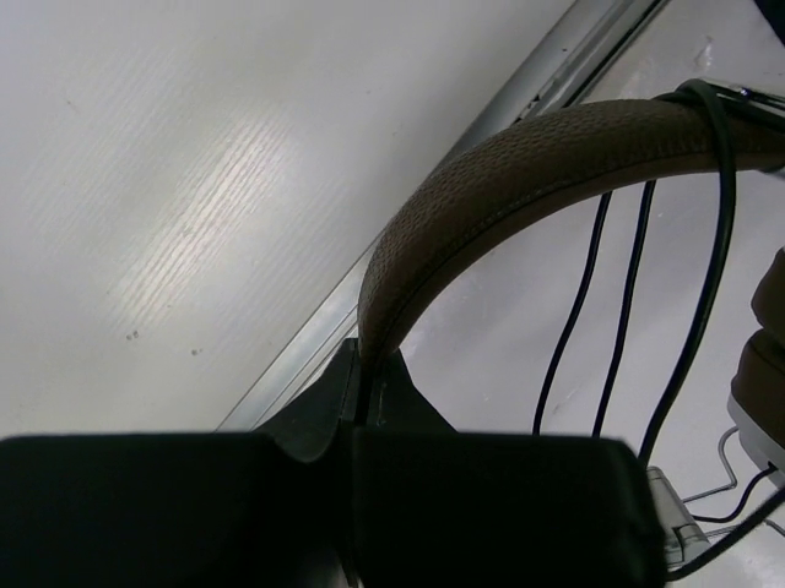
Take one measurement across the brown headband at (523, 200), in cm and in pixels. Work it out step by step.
Real size ≈ 8.0 cm
Opposite edges: (361, 295), (684, 107)
Size in the image = sqrt((684 - 361)^2 + (295 - 107)^2) = 374 px
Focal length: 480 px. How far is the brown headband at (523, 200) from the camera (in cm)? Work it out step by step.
Distance from the camera = focal length * real size / size in the image = 480 * 8.0 / 374 = 10.3 cm
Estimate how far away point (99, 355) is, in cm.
31.6
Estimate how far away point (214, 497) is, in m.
0.03
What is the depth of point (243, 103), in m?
0.28
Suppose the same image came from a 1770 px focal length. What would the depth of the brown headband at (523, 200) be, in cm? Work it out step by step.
Distance from the camera = focal length * real size / size in the image = 1770 * 8.0 / 374 = 37.9 cm
